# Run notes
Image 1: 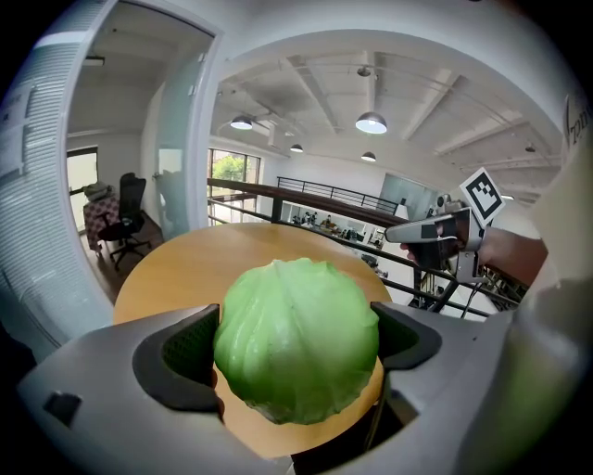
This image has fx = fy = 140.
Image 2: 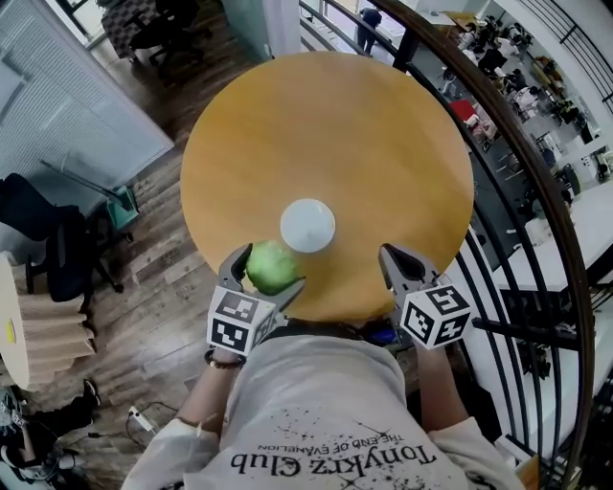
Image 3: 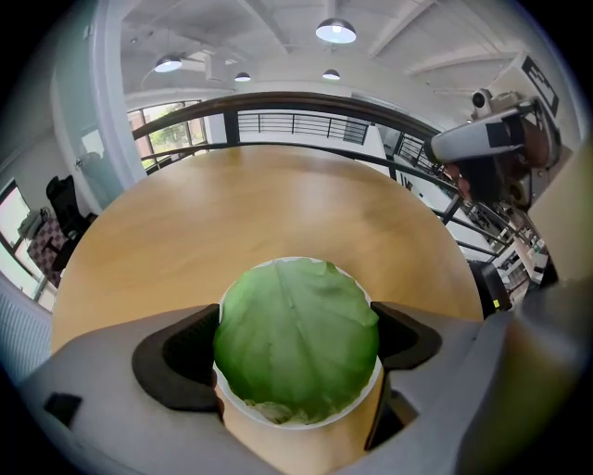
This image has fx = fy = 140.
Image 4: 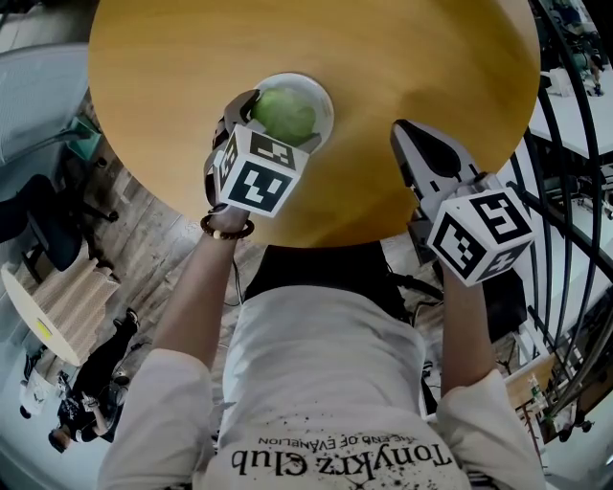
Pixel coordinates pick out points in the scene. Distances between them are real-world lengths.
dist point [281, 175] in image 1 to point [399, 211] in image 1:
19 ft.
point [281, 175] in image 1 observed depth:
23 ft.
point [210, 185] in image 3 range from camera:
1 ft.
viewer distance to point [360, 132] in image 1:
16 ft.
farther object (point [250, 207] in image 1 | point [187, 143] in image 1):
Point [250, 207] in image 1.
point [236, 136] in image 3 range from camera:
2 ft.
